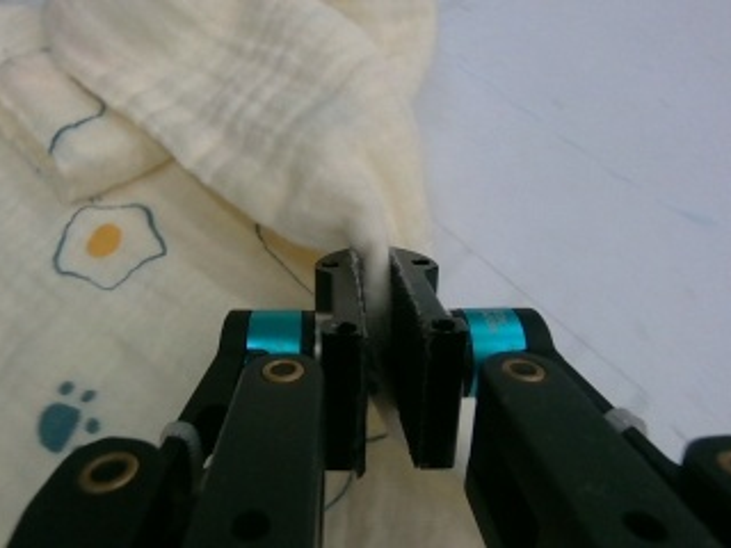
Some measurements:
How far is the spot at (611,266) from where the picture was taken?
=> 0.153 metres
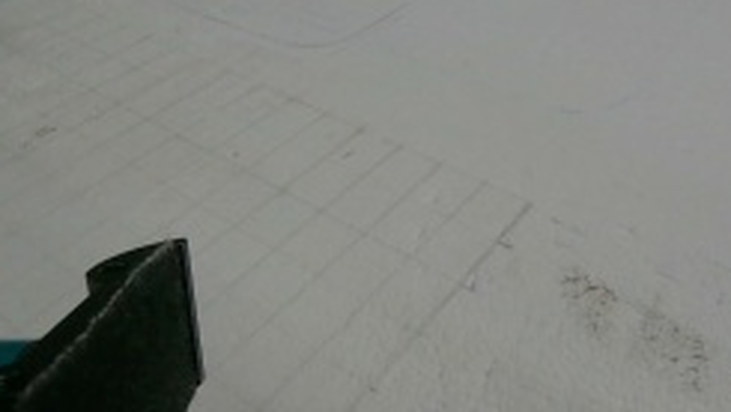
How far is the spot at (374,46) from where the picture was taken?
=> 0.322 metres
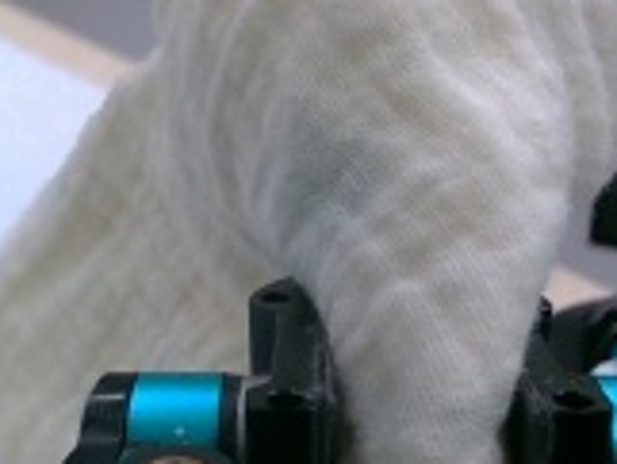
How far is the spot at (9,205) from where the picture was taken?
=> 0.362 metres
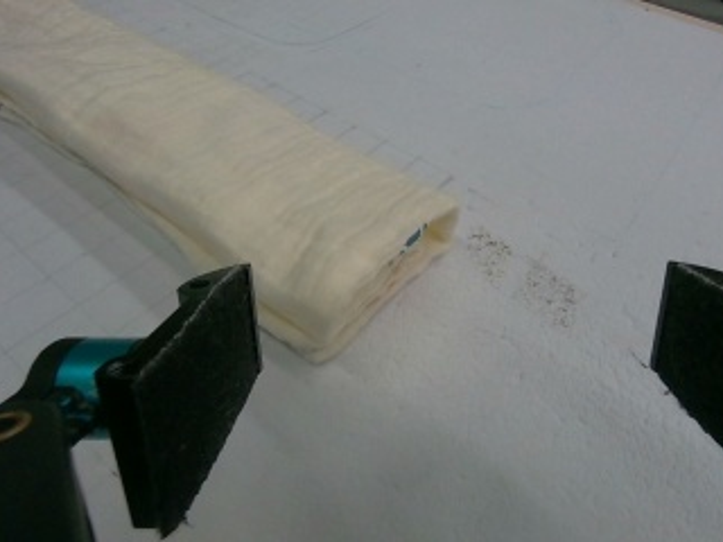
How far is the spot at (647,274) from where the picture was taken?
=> 0.181 metres
